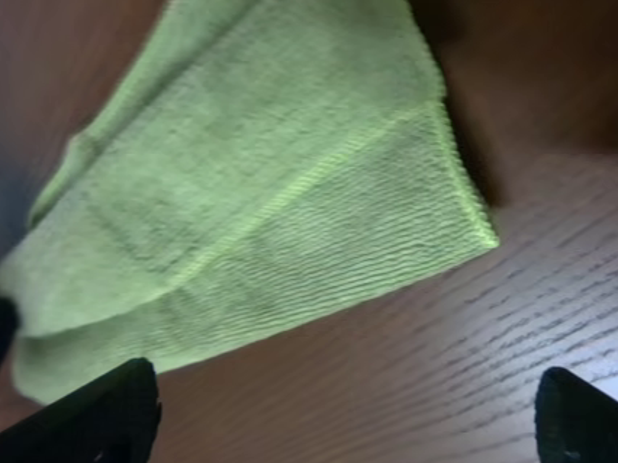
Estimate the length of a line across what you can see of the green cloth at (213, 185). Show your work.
Actual span ≈ 13.9 cm
Edge pixels: (158, 24), (265, 337)
Span in pixels = √((265 − 158)² + (337 − 24)²) = 331 px
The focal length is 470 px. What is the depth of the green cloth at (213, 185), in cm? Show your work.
Depth = focal length × actual span / span in pixels = 470 × 13.9 / 331 = 19.7 cm
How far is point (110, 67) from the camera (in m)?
0.213
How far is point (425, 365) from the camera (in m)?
0.181
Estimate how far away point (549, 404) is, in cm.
9.0
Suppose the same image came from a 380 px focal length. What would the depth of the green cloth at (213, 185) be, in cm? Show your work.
Depth = focal length × actual span / span in pixels = 380 × 13.9 / 331 = 16.0 cm
